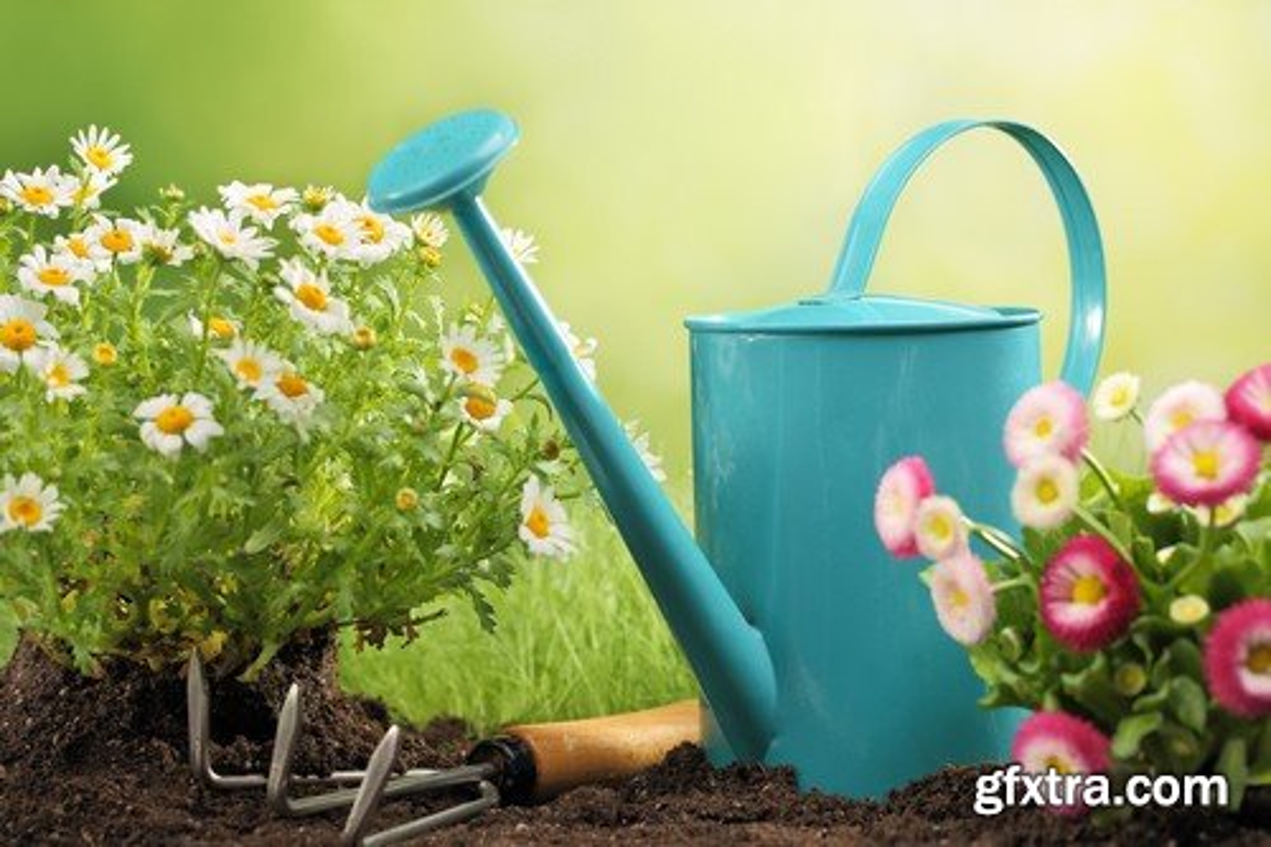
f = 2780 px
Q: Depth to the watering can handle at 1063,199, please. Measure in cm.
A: I'd estimate 131.9 cm.
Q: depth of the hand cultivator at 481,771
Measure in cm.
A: The hand cultivator at 481,771 sits about 124.3 cm away.
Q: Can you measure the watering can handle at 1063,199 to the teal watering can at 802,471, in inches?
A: 8.1 in
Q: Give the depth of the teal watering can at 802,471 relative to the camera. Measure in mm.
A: It's roughly 1222 mm from the lens.
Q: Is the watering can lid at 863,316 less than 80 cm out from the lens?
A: no
